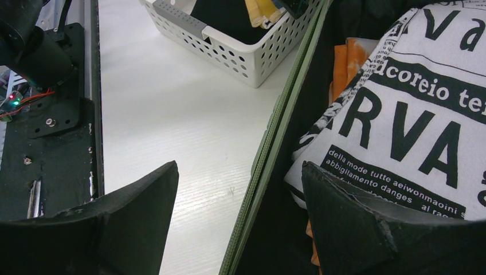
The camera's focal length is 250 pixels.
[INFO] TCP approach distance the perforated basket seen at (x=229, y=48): 150 millimeters
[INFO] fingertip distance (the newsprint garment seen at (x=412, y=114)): 153 millimeters
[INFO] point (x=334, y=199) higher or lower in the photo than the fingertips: lower
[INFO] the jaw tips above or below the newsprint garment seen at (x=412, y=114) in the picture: below
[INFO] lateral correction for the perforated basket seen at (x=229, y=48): left: 11 millimeters
